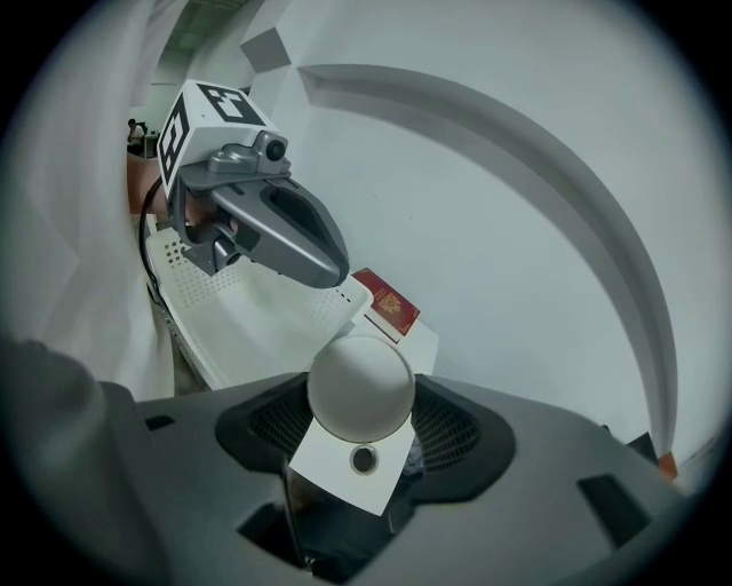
> Find the depth of the surface at (412, 307). In mm, please. Digits only.
632
> what is distance of the surface at (404, 350) to the camera
In mm, please. Digits only.
535
> How far is the surface at (490, 151) from me, looking through this camera (mm)? Digits only.
385
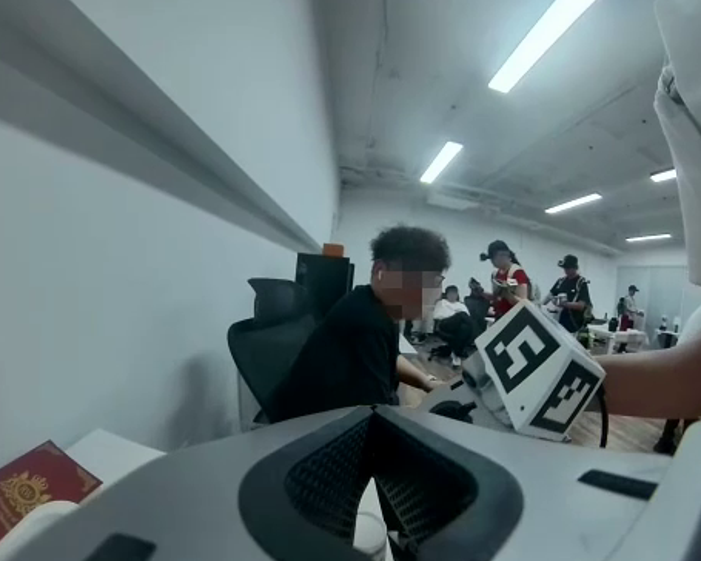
> Find the depth of the surface at (373, 82). In mm, please. Digits only.
2188
> what is distance of the surface at (188, 338) to the camera
In mm, please. Digits only.
808
> How far is the surface at (538, 105) from me, looking through this camera (mm)? Digits only.
1888
